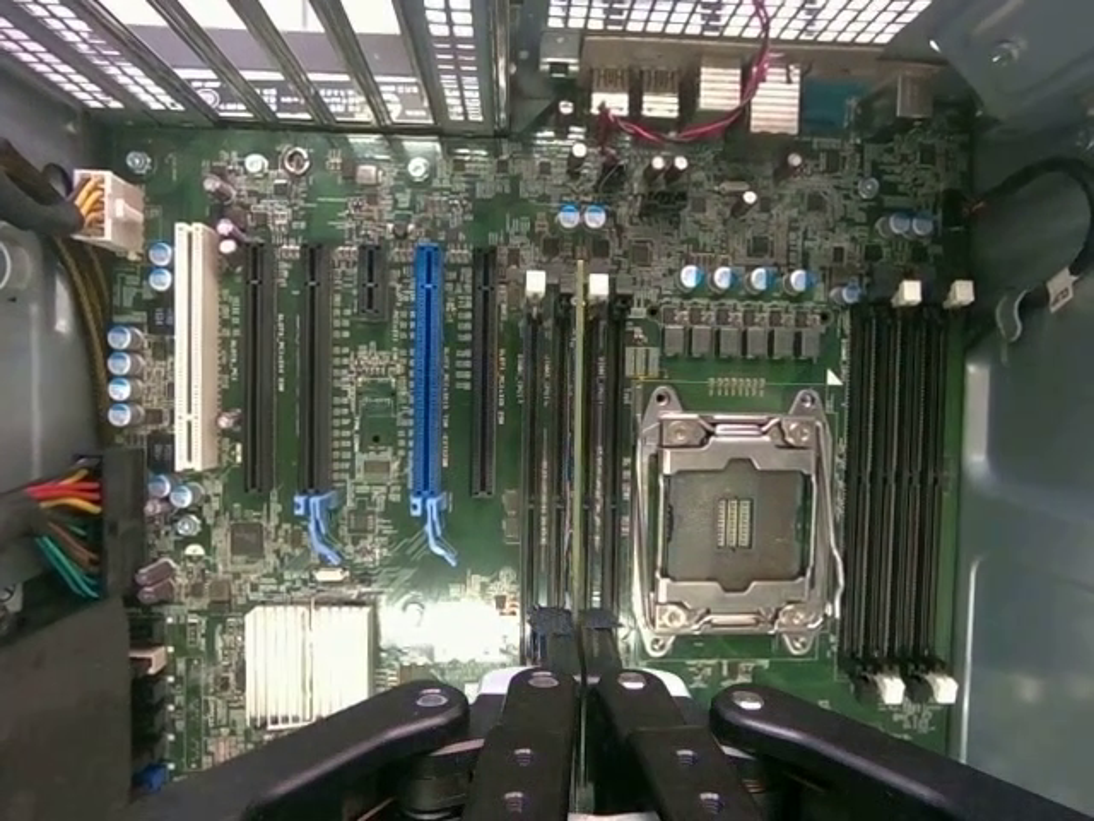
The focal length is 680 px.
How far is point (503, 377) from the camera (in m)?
0.253
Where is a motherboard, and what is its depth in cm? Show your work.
Position in the image: (462, 397)
Opposite edges: (148, 452), (958, 438)
Size in pixels = √((958 − 148)² + (452 − 438)²) = 810 px
True size ≈ 30.6 cm
Depth = focal length × true size ÷ size in pixels = 680 × 30.6 ÷ 810 = 25.7 cm
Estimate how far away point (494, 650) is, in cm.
25.5
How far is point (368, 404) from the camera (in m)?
0.250
